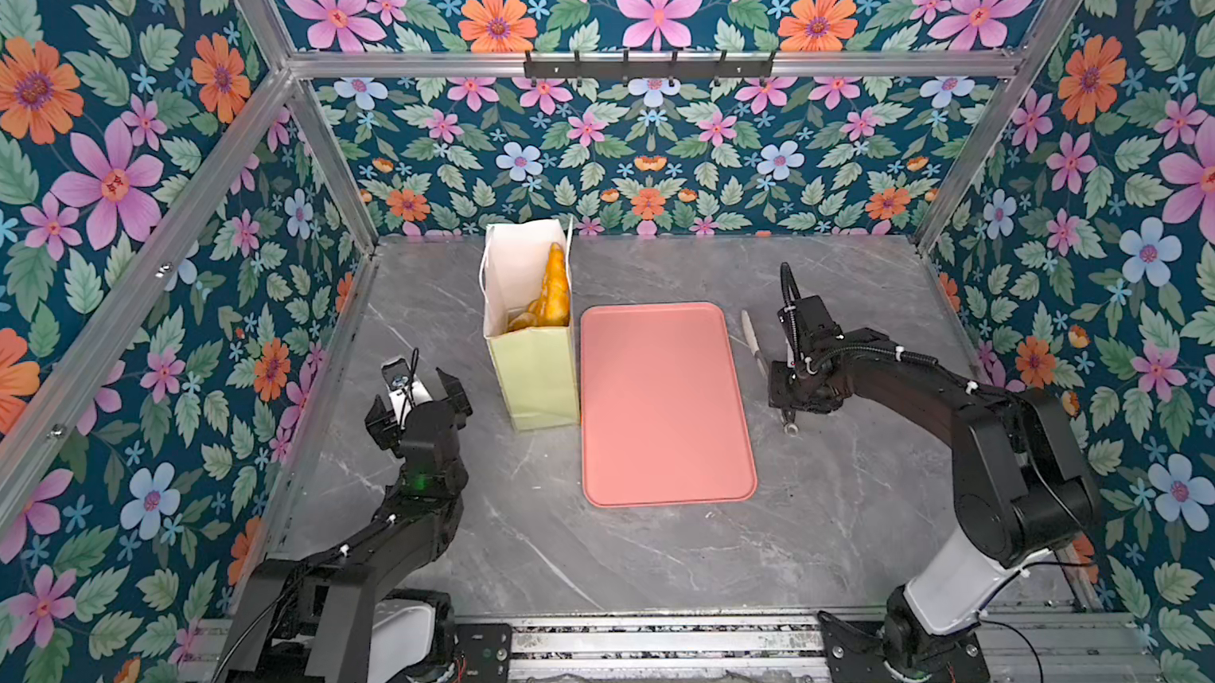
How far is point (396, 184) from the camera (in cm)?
116.3
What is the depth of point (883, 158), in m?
1.11
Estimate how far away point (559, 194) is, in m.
1.18
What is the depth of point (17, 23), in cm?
55.5
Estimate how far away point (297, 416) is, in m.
1.03
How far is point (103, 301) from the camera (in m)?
0.64
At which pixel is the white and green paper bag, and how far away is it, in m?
(536, 368), 0.834 m
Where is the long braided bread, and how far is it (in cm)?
(551, 307), 89.3 cm
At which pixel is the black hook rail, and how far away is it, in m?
(576, 69), 0.940 m
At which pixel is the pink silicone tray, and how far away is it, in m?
(664, 415), 0.972 m
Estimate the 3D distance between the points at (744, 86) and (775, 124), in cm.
10.9
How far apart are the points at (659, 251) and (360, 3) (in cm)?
68.6
